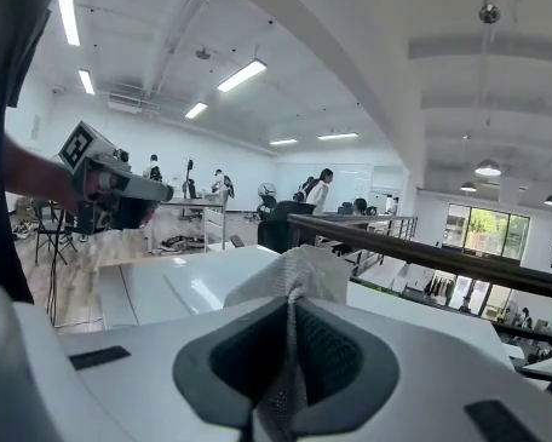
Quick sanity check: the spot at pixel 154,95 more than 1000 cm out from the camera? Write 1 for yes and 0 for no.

0

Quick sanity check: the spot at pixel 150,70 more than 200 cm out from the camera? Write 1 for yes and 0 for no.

1

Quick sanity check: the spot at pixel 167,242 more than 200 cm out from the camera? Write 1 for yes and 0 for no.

1

